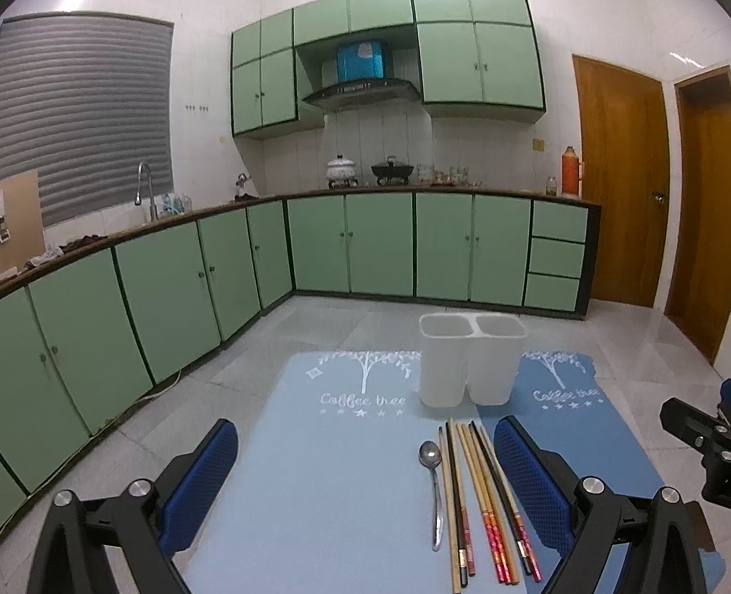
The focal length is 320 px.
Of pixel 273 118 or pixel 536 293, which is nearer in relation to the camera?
pixel 536 293

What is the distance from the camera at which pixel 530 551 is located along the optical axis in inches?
8.11

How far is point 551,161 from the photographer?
77.43 inches

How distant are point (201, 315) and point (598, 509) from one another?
1.728 m

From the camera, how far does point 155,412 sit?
3.788ft

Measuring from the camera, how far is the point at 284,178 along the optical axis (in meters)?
2.733

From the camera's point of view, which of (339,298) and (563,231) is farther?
(339,298)

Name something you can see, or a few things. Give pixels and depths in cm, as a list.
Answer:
- white two-compartment holder [467,359]: 41.3 cm
- light blue mat [314,468]: 34.6 cm
- metal spoon [433,489]: 30.7 cm

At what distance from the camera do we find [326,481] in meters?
0.326

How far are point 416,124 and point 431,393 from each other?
234.4cm

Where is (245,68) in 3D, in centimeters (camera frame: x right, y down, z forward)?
(-97.6, -191.9, 200.2)

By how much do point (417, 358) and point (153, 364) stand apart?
130.4 cm

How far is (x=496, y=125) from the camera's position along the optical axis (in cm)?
202.3

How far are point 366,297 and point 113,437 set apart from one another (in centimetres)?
182.2

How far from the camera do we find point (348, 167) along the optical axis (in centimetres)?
222.2

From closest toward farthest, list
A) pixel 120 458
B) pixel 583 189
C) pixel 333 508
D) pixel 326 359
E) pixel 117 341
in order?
pixel 333 508 < pixel 326 359 < pixel 120 458 < pixel 117 341 < pixel 583 189

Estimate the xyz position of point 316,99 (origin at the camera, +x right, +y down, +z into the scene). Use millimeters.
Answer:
(-353, -1440, 1977)

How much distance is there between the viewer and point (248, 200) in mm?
1957
